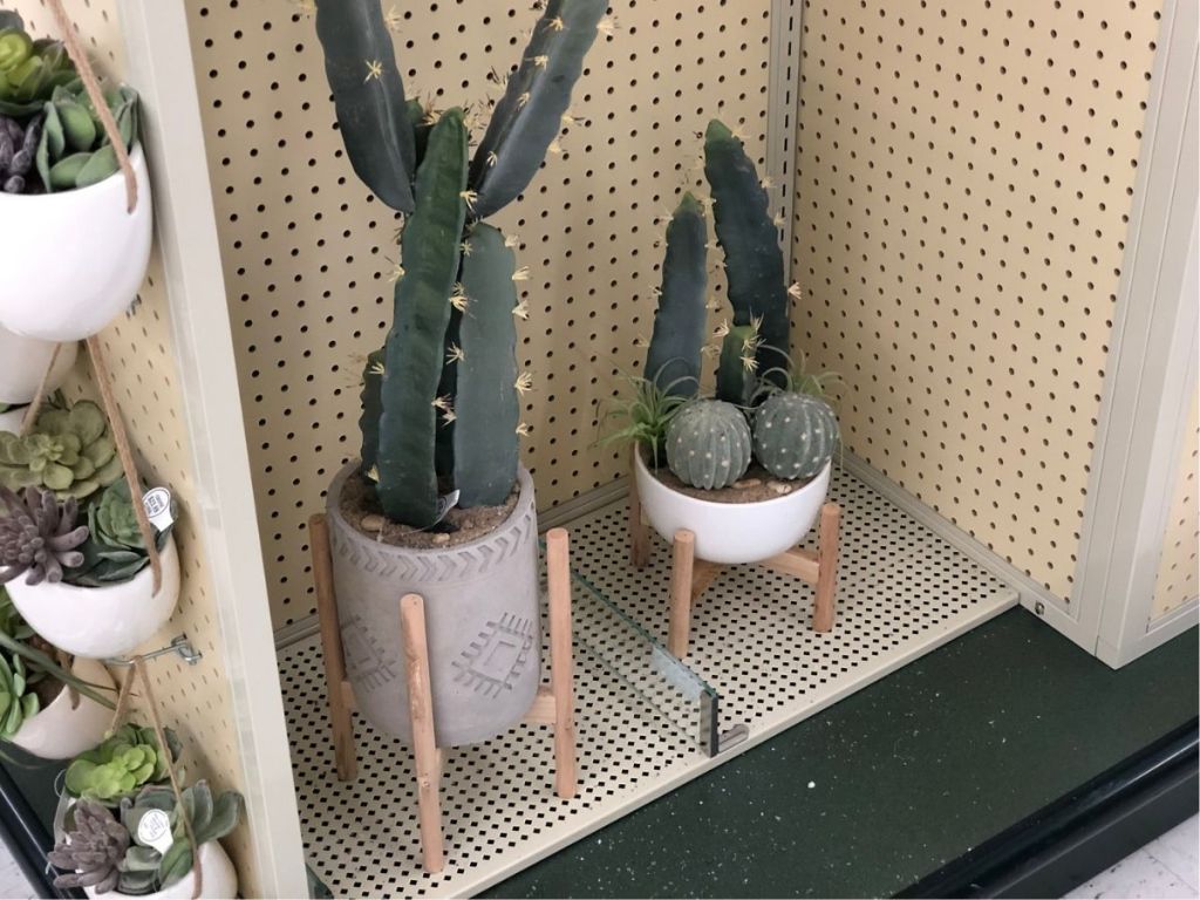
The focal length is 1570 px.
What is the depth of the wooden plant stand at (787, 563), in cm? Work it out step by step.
Opposite edges: (630, 560), (838, 560)
True span ≈ 21.5 cm
Apparent span = 838 - 630 = 208 px
Depth = focal length × true span / apparent span = 1570 × 21.5 / 208 = 162.3 cm
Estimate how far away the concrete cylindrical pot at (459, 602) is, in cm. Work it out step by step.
Opposite edges: (519, 472), (519, 724)
True span ≈ 21.5 cm
Apparent span = 724 - 472 = 252 px
Depth = focal length × true span / apparent span = 1570 × 21.5 / 252 = 133.9 cm
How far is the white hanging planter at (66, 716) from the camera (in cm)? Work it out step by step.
Opposite edges: (107, 669), (36, 757)
True span ≈ 9.8 cm
Apparent span = √((107 - 36)² + (757 - 669)²) = 113 px
Depth = focal length × true span / apparent span = 1570 × 9.8 / 113 = 136.2 cm
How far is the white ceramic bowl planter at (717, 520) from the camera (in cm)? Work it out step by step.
Opposite edges: (634, 481), (828, 496)
True span ≈ 19.2 cm
Apparent span = √((828 - 634)² + (496 - 481)²) = 195 px
Depth = focal length × true span / apparent span = 1570 × 19.2 / 195 = 154.6 cm
